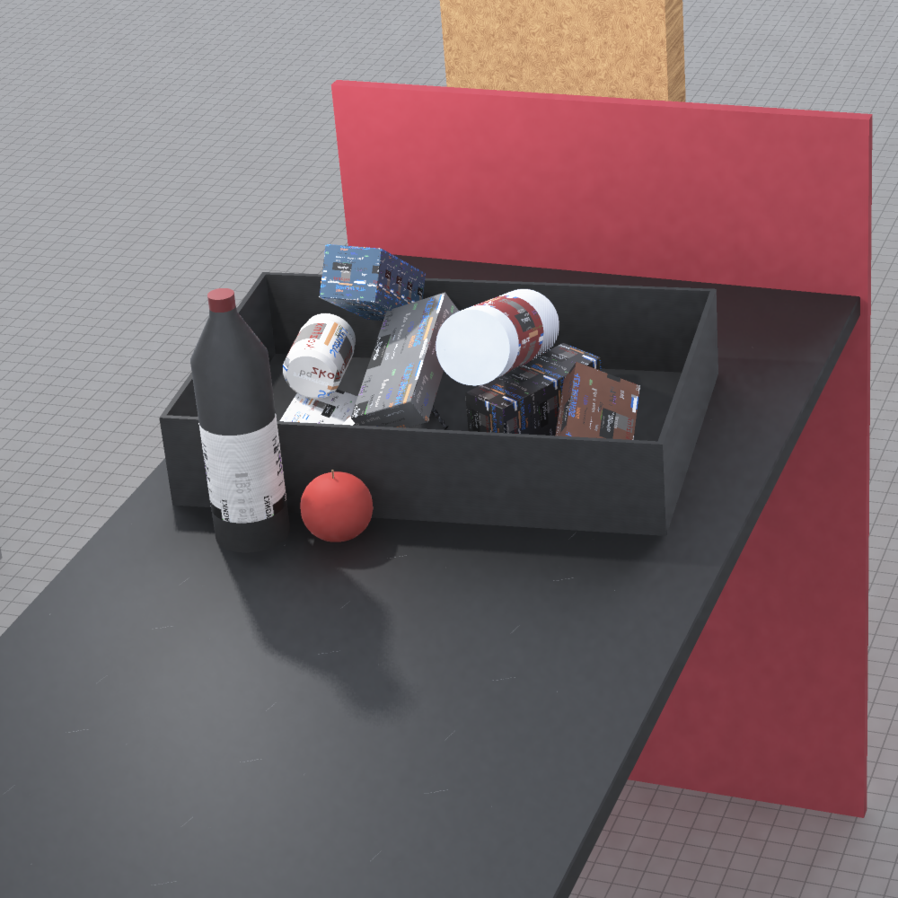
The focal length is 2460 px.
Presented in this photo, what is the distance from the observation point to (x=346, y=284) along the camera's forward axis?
9.719ft

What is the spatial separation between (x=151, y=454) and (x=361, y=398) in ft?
6.705

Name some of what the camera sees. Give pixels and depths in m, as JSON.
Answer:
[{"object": "jar", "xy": [320, 356], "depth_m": 2.992}]

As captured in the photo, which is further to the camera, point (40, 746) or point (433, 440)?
point (433, 440)

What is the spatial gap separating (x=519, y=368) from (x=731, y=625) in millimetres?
814

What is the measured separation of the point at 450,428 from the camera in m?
3.064

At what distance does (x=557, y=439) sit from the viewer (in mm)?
2780

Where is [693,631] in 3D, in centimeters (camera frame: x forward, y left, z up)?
(264.9, -26.4, -19.7)

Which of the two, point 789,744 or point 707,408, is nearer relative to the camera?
point 707,408

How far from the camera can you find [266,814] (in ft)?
7.914

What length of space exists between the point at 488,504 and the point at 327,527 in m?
0.190

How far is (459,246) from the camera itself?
3493mm

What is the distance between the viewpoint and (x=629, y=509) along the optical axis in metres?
2.803

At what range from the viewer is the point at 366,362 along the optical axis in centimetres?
324.0

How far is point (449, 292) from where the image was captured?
317.3 cm

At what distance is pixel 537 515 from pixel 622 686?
0.339m

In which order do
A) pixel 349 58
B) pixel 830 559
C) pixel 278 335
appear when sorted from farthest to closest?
pixel 349 58 → pixel 830 559 → pixel 278 335

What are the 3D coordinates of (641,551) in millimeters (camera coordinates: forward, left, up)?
(2783, -218, -116)
